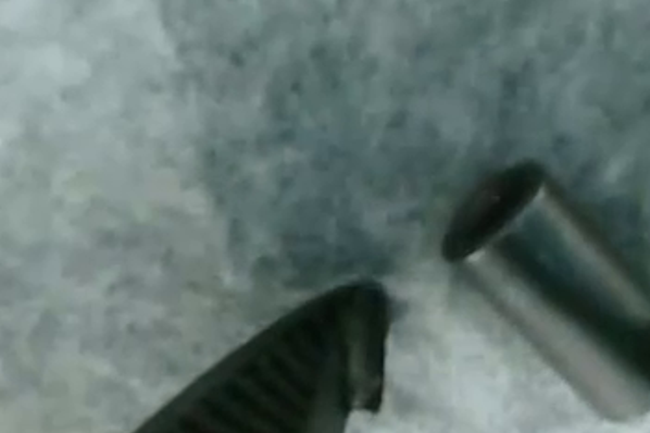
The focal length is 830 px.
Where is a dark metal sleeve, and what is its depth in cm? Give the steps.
Location: (569, 317)
Edges: (525, 337), (612, 251)
Span in pixels = sqrt((612 - 525)**2 + (337 - 251)**2) = 122 px
True span ~ 1.7 cm
Distance = focal length * true span / span in pixels = 830 * 1.7 / 122 = 11.6 cm
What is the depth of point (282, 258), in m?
0.11
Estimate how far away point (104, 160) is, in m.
0.11
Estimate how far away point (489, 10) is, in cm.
11.4
